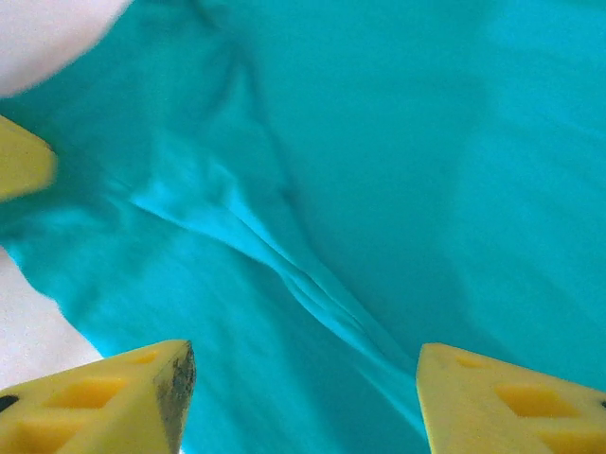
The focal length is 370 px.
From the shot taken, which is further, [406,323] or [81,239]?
[81,239]

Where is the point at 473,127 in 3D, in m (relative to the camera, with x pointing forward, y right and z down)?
(0.177, 0.083, -0.048)

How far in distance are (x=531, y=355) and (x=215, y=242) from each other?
0.486ft

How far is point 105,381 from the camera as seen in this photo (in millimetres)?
71

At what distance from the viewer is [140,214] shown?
0.624ft

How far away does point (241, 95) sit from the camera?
0.197m

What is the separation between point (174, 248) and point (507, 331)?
0.157 meters

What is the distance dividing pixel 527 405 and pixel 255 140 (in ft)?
0.516

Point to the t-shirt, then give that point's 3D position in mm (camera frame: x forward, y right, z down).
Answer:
(426, 141), at (179, 60, -41)

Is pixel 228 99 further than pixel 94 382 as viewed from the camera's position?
Yes

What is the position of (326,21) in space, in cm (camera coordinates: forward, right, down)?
(20.0, 1.4, -11.1)

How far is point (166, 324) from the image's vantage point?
6.96 inches

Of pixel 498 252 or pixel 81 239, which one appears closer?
pixel 498 252

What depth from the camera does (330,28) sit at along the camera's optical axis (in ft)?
0.650

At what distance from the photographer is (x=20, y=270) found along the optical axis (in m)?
0.194

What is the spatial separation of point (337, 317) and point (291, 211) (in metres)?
0.054

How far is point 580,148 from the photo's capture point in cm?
16.8

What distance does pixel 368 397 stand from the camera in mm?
157
